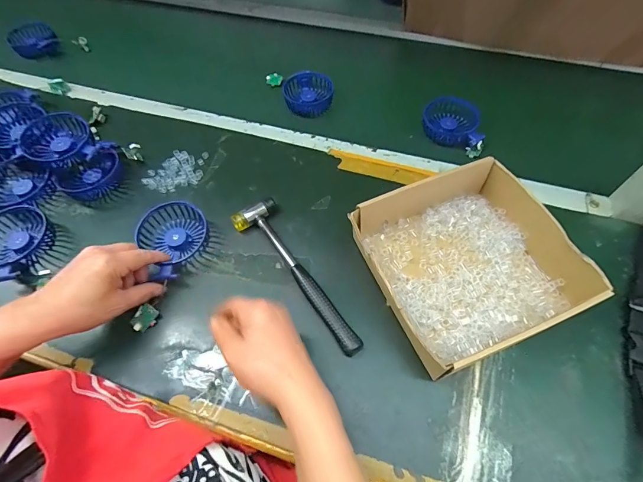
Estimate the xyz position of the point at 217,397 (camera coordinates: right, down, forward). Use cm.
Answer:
(-11.2, 16.9, 38.4)

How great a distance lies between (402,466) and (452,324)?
0.508 ft

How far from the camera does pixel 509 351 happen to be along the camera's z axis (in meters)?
0.399

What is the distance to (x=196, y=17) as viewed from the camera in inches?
32.01

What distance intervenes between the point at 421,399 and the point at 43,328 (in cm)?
38.2

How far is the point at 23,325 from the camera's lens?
331mm

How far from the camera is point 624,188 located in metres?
0.463

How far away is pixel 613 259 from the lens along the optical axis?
445 millimetres

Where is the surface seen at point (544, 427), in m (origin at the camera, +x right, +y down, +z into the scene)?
(0.230, 0.192, 0.366)

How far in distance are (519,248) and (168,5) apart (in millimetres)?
880

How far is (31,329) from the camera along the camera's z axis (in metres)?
0.334

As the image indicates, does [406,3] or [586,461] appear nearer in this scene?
[586,461]

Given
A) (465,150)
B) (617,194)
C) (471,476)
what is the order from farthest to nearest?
(465,150), (617,194), (471,476)

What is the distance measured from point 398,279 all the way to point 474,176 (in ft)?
0.549

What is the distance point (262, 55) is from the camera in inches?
33.64

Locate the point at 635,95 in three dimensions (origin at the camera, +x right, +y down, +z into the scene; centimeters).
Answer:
(53.9, -24.9, 61.0)

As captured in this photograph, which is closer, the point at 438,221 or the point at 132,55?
the point at 438,221

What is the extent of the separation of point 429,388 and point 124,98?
25.66 inches

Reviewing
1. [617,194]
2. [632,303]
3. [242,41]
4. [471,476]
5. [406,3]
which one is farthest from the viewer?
[242,41]

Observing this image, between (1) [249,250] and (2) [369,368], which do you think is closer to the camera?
(2) [369,368]

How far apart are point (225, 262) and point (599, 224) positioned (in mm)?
498

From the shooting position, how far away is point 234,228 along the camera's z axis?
1.588 feet

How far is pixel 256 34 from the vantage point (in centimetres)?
81.4
